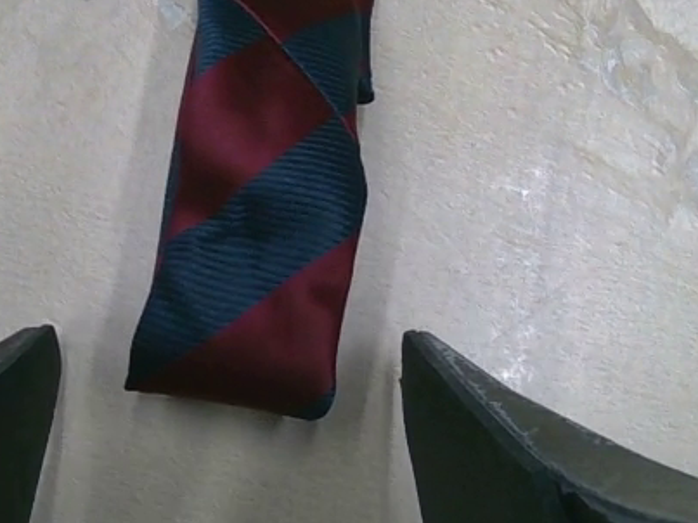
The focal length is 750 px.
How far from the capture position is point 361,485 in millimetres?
162

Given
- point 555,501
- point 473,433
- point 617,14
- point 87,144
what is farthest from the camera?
point 617,14

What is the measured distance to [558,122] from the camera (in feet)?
0.601

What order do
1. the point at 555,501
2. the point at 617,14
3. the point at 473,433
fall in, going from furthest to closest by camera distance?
the point at 617,14, the point at 473,433, the point at 555,501

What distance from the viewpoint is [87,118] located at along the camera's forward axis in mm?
164

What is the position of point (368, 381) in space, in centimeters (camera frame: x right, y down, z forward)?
(0.3, 2.6, 16.5)

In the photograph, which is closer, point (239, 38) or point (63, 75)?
point (239, 38)

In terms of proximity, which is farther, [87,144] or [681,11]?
[681,11]

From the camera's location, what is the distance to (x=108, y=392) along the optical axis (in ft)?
0.512

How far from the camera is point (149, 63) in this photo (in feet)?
0.554

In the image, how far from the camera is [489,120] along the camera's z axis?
180mm

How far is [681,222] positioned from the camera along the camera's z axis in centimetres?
18.4

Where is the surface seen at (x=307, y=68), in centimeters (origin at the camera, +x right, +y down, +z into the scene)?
(-0.8, -3.7, 14.2)

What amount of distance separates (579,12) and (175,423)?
5.41 inches

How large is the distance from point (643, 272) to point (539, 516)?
0.114m

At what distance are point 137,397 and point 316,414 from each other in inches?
1.56

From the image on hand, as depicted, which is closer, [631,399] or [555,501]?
[555,501]

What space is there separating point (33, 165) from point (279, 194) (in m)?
0.064

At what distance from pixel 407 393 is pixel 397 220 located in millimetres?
44

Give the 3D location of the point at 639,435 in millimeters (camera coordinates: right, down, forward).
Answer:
(63, 38, 174)

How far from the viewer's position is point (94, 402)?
0.155 metres

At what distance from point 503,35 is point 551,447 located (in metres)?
0.121

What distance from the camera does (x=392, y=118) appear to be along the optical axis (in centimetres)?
17.6
